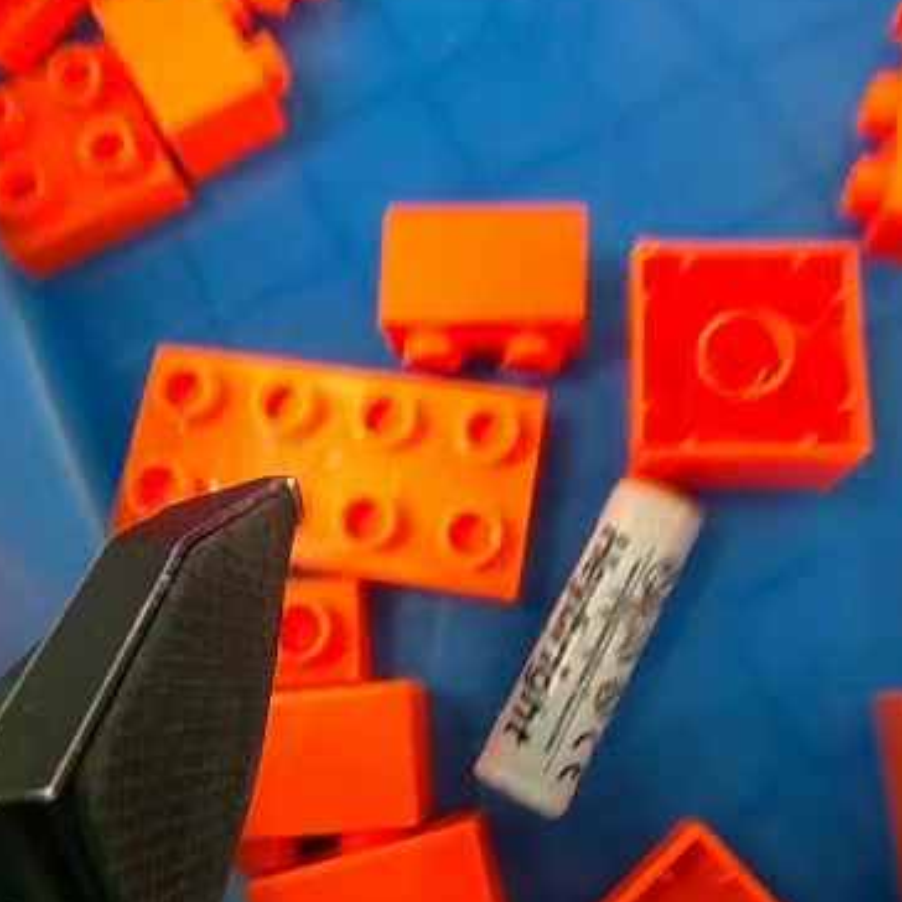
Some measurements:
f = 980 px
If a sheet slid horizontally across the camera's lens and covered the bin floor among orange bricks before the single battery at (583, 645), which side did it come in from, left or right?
left
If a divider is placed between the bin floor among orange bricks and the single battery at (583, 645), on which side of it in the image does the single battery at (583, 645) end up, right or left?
right
